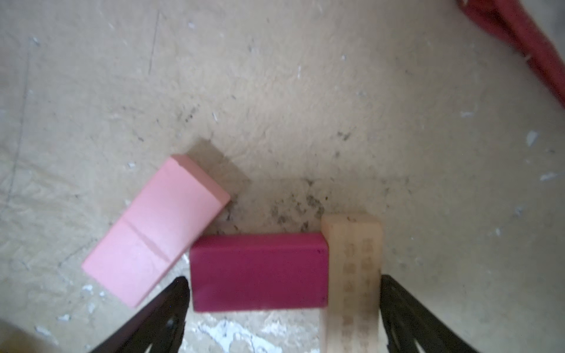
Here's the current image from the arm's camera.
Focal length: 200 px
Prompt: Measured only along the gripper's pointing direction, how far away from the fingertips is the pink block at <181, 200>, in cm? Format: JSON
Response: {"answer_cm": 0.8}

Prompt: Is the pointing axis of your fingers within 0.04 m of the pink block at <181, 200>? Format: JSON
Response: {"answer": false}

